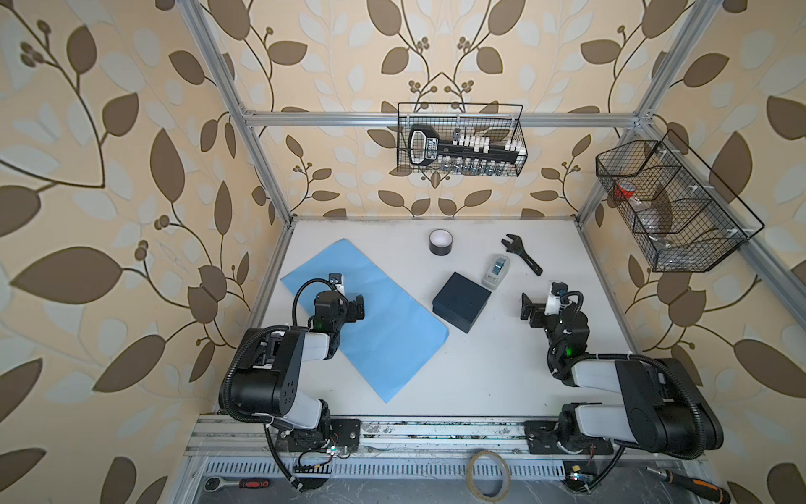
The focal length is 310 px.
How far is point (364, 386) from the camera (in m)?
0.84
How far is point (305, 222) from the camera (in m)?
1.23
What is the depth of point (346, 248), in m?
1.15
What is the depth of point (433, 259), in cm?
110.5
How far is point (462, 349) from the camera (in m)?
0.91
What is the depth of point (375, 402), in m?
0.82
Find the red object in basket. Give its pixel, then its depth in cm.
(623, 190), 81.5 cm
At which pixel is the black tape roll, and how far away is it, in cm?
(440, 240), 114.5 cm
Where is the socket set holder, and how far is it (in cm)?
(465, 154), 85.8 cm
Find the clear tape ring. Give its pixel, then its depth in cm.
(503, 464), 68.0 cm
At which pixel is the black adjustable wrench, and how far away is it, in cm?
(516, 246), 112.7 cm
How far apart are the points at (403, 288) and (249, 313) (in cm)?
51.8
